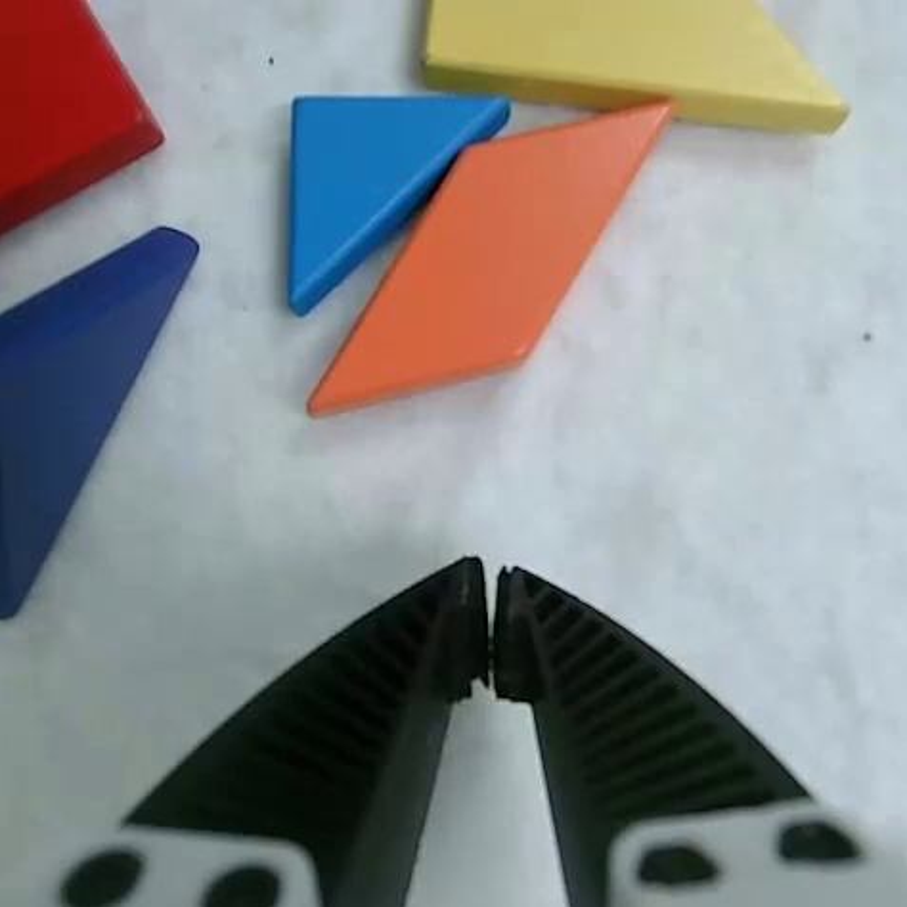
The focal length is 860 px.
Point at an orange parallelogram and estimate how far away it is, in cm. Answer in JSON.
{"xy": [490, 259], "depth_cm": 13.2}
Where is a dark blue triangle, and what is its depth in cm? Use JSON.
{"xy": [41, 412], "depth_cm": 11.7}
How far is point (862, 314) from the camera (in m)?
0.143
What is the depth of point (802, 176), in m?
0.145
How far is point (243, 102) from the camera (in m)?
0.143
